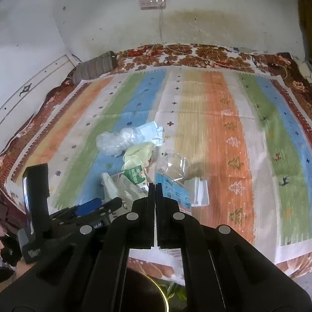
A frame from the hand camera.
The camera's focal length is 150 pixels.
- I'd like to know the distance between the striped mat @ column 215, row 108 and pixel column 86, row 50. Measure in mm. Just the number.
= 1324
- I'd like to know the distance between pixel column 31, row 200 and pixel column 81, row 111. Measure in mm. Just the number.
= 627
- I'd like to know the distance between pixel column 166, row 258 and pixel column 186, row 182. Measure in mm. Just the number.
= 173
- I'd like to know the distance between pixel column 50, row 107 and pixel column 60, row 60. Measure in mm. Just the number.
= 642
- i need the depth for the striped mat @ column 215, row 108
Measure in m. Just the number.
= 0.472
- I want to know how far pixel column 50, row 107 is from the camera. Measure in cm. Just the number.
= 77.2
